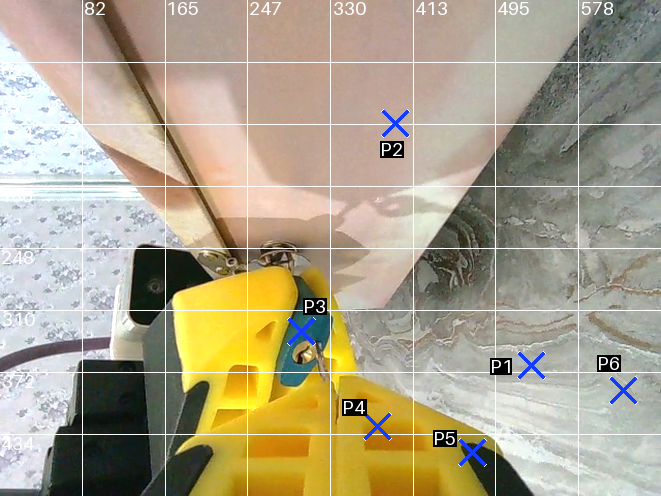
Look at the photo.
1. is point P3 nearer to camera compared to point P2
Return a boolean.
False
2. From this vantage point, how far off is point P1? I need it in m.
0.166 m
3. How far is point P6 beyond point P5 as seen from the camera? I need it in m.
0.069 m
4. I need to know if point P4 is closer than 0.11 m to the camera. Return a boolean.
True
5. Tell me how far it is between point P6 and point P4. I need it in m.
0.106 m
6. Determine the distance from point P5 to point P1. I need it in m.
0.123 m
